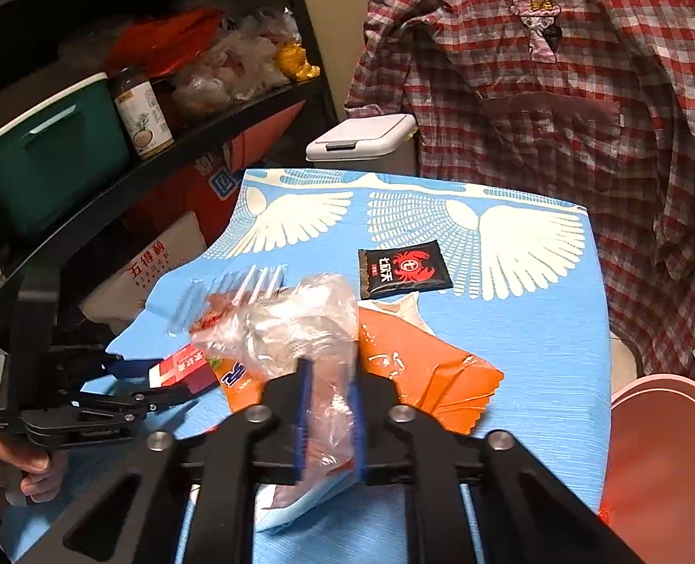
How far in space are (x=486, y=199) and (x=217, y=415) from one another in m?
0.369

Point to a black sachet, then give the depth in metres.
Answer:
(400, 267), 0.317 metres

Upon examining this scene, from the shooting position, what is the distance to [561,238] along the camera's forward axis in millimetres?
294

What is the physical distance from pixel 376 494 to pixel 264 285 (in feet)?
0.704

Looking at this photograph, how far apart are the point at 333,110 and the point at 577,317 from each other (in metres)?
0.755

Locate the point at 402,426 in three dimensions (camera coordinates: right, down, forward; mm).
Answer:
(14, 36, 75)

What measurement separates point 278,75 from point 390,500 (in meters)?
0.845

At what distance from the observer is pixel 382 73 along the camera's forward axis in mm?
618

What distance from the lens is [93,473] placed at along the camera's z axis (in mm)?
180

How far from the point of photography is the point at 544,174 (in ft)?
1.777

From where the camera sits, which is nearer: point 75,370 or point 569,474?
point 569,474

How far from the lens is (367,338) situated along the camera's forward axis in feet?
0.629

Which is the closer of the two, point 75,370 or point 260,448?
point 260,448

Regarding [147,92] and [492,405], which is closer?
[492,405]

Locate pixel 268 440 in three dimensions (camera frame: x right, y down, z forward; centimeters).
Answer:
(-1.9, 4.0, 7.1)

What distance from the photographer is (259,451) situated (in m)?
0.068

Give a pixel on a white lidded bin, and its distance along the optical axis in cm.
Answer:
(360, 141), 56.9 cm

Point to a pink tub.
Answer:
(670,482)

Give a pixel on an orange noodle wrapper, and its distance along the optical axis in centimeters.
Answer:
(434, 372), 16.9 centimeters

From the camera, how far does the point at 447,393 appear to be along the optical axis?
6.42 inches

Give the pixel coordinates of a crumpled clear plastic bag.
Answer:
(297, 319)

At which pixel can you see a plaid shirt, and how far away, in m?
(565, 89), 0.380 m

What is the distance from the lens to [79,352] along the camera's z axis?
0.201 m
